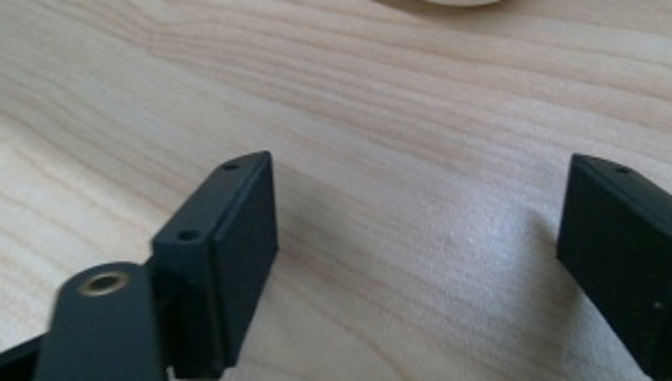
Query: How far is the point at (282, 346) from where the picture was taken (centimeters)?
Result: Depth: 9.9 cm.
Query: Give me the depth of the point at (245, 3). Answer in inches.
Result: Approximately 5.5 in.
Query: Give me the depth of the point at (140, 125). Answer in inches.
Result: It's roughly 4.9 in from the lens.
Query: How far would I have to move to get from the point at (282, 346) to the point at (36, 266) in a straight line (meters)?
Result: Roughly 0.057 m.
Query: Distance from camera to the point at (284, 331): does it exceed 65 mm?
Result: Yes.
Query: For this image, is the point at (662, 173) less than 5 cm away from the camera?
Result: No.
